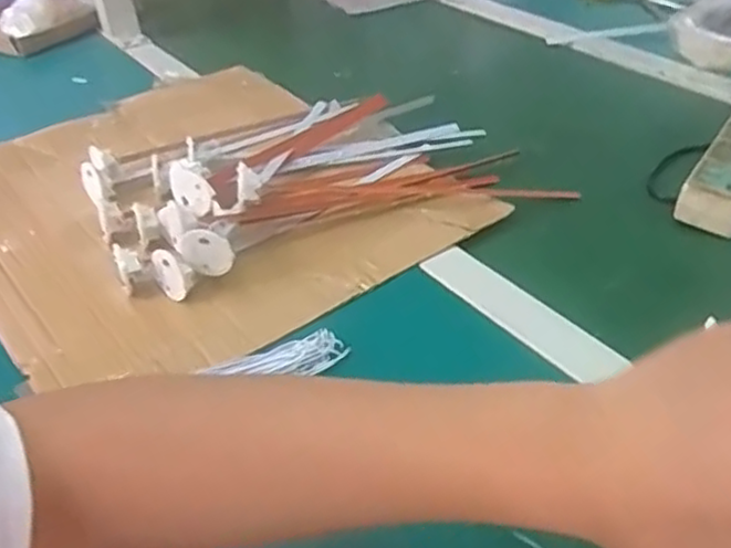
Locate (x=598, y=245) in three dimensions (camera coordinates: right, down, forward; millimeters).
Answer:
(197, -24, 618)

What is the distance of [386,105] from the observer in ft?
2.603

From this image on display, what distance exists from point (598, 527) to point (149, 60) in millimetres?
993

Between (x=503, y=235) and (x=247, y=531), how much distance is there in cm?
36.7

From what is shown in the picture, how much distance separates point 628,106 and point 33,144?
628mm

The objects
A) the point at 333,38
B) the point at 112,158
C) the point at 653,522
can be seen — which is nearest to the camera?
the point at 653,522

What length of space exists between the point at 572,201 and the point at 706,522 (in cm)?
43.4

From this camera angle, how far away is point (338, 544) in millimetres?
383

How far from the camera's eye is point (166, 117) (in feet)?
2.765

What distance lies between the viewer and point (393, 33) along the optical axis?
1.119 metres

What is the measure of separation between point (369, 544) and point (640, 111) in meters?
0.591

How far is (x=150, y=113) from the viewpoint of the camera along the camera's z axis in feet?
2.779

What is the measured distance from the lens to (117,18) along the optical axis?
1108 mm

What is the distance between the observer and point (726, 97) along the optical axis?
2.628ft

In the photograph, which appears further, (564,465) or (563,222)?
(563,222)

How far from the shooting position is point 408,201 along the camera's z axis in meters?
0.646

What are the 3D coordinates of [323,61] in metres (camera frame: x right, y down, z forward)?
(-0.059, -0.311, 1.111)

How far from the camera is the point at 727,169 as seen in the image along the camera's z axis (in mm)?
598

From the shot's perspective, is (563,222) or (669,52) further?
(669,52)

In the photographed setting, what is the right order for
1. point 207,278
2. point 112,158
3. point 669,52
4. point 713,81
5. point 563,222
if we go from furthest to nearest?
point 669,52 > point 713,81 > point 112,158 > point 563,222 > point 207,278

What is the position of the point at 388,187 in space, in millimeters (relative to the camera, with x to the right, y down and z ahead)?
(22, -77, 668)

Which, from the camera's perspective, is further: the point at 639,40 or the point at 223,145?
the point at 639,40

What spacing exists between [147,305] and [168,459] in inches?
11.51
